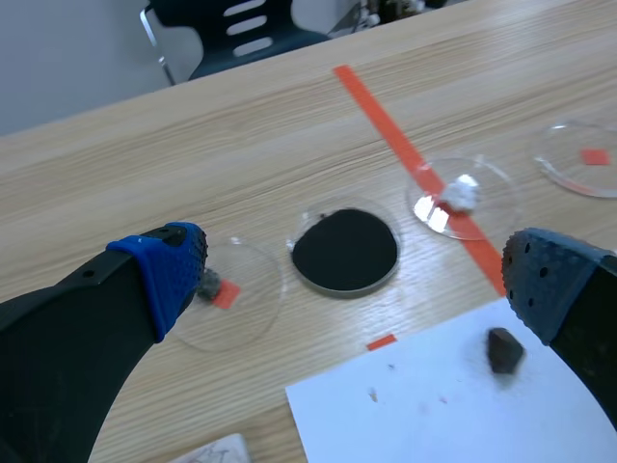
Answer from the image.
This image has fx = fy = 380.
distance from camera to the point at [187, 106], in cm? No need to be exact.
About 43 cm.
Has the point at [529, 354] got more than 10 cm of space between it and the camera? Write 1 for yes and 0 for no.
1
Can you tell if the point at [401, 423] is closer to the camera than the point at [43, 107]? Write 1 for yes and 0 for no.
1
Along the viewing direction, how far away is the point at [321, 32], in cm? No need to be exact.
Depth: 114 cm.
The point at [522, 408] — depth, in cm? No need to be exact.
The camera is 23 cm from the point at [522, 408].
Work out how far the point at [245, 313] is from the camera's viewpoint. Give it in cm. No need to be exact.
Roughly 28 cm from the viewpoint.
